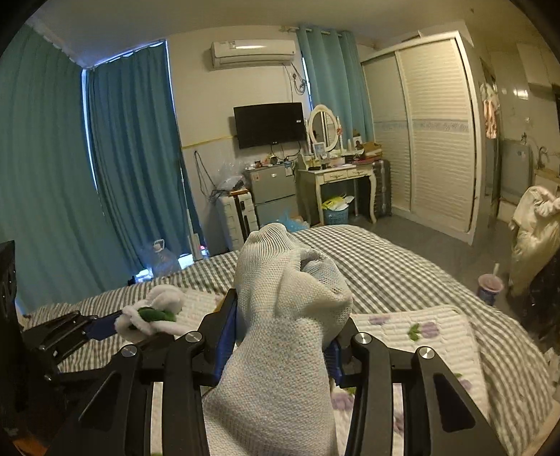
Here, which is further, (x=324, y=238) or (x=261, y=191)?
(x=261, y=191)

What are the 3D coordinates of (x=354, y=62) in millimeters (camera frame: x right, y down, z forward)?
(951, -2124, 2121)

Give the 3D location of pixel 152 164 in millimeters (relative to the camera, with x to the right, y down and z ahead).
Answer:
(-1244, -634, 1843)

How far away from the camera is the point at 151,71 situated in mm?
1512

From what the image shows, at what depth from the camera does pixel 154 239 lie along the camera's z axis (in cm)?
203.3

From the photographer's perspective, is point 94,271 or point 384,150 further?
point 384,150

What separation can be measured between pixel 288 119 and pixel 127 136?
1657mm

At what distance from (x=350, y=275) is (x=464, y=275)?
4.835 ft

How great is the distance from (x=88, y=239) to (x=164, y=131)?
1232mm

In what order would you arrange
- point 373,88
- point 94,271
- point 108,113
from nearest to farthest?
point 94,271 → point 108,113 → point 373,88

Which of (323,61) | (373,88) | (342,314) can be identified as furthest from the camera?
(373,88)

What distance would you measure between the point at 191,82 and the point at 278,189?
142.1cm

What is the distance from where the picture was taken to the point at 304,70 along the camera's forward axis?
2069 millimetres

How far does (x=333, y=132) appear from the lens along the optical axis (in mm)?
2320

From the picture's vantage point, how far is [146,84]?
5.070 ft

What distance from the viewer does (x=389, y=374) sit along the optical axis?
0.051m

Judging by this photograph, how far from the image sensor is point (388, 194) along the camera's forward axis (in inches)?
94.22

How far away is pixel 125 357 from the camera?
5.4 cm

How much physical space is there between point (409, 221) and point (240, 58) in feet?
8.363

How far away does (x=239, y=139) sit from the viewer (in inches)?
79.25

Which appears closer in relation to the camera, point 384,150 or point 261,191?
point 261,191

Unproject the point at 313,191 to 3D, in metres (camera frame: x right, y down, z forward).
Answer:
(0.329, -0.355, 2.127)

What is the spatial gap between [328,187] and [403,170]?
972 mm
